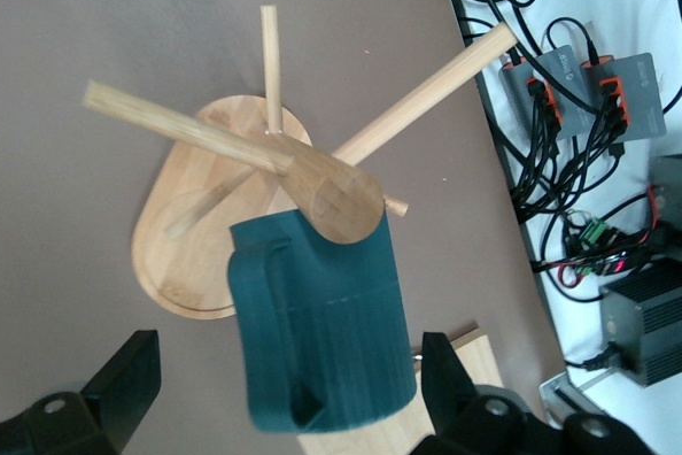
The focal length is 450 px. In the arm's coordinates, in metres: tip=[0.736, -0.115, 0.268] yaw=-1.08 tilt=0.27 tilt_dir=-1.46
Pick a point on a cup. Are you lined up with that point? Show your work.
Cup: pixel (320, 329)
Where the gripper would land: (282, 335)
Gap right in the image: about 0.016 m
Gap up in the image: about 0.000 m
Image right, in the arm's axes = (cos(yaw), sin(yaw)) = (cos(-1.08), sin(-1.08)) = (0.471, -0.882)
Image up, in the arm's axes = (-sin(yaw), cos(yaw)) = (0.882, 0.471)
Move = gap right * image right + gap up * image up = 0.016 * (0.471, -0.882) + 0.000 * (0.882, 0.471) = (0.008, -0.014) m
New position = tip + move = (0.736, -0.115) + (0.008, -0.014) = (0.744, -0.129) m
Length of the move = sqrt(0.008^2 + (-0.014)^2) = 0.016 m
Lined up (within 0.02 m)? 0.016 < 0.02, so yes
